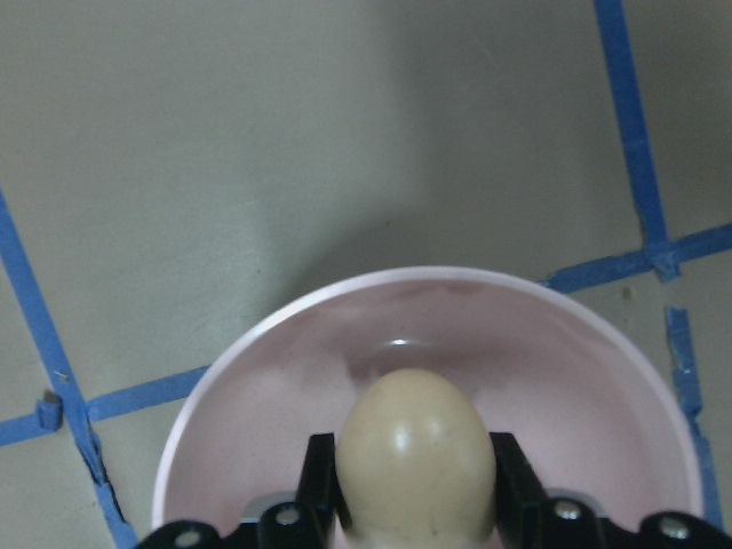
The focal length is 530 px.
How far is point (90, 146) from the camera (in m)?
0.20
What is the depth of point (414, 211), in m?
0.20
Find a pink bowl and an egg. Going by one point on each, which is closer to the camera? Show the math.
Pink bowl: at (550, 376), depth ≈ 19.8 cm
Egg: at (415, 458), depth ≈ 13.5 cm
Depths: 13.5 < 19.8
Closer to the camera: egg
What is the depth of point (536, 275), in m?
0.20
